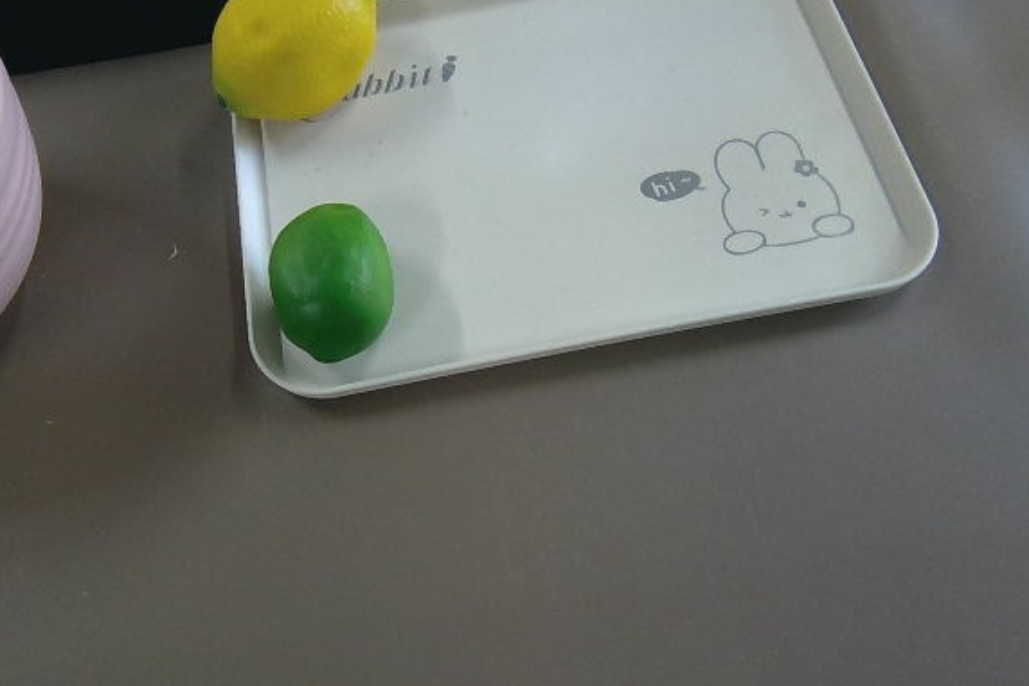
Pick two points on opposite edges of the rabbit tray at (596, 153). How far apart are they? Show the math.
True size ≈ 31.0 cm
Opposite edges: (240, 218), (876, 98)
Size in pixels = √((876 − 240)² + (218 − 98)²) = 647 px
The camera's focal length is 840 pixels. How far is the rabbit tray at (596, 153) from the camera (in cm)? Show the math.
Distance = focal length × true size ÷ size in pixels = 840 × 31.0 ÷ 647 = 40.2 cm
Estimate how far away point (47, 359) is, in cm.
38.8
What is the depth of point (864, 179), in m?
0.390
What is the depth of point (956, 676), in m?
0.308
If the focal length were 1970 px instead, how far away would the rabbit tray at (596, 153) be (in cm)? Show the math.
Distance = focal length × true size ÷ size in pixels = 1970 × 31.0 ÷ 647 = 94.4 cm
